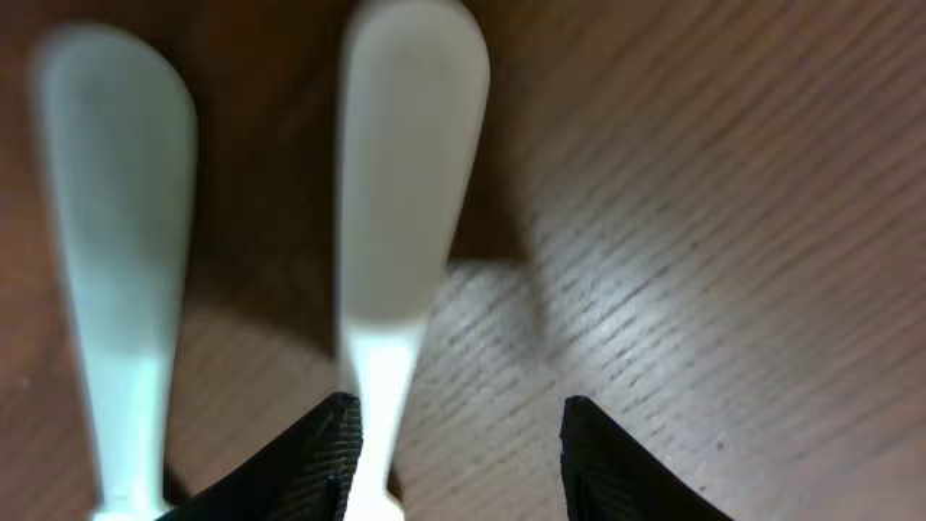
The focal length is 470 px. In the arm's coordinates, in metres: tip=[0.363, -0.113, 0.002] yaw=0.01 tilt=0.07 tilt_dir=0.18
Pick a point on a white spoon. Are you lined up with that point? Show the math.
White spoon: pixel (117, 116)
Spot straight below the gripper: (454, 382)
Gap right in the image ≈ -0.057 m
Gap up in the image ≈ 0.061 m
Image right, in the arm's axes = (cos(yaw), sin(yaw)) = (cos(0.01), sin(0.01)) = (1.000, 0.010)
Image up, in the arm's axes = (-sin(yaw), cos(yaw)) = (-0.010, 1.000)
Move = gap right × image right + gap up × image up = -0.057 × (1.000, 0.010) + 0.061 × (-0.010, 1.000) = (-0.058, 0.060) m
Goal = tip + move = (0.363, -0.113) + (-0.058, 0.060) = (0.305, -0.053) m
Distance to move = √((-0.058)² + 0.060²) = 0.083 m
Lined up (within 0.02 m)? 0.083 ≥ 0.02, so no
